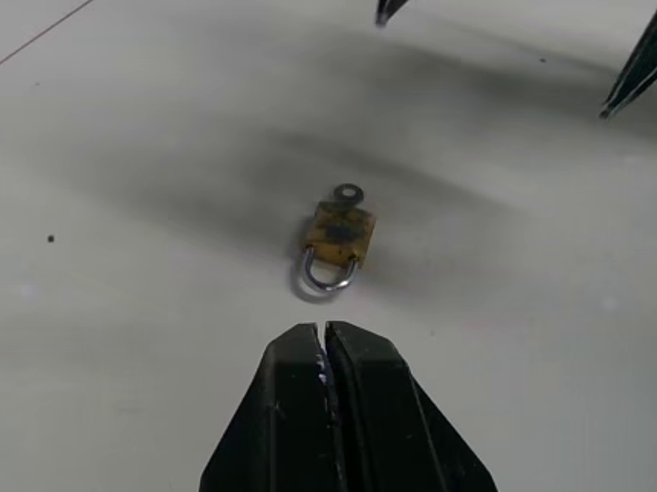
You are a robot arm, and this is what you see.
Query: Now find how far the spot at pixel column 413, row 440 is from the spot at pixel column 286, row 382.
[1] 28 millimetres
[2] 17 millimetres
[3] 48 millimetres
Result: 2
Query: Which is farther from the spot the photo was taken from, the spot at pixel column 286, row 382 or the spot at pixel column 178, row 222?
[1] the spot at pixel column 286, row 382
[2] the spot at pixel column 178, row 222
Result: 2
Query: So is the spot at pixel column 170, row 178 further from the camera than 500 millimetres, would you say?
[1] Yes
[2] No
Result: 2
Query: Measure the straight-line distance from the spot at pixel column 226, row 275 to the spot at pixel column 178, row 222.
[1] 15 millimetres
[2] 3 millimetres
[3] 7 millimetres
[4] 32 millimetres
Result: 4
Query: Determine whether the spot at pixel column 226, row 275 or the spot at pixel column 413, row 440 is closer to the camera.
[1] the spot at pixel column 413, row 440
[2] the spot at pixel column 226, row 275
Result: 1
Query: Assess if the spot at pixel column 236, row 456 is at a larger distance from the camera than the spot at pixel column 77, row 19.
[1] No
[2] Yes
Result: 1
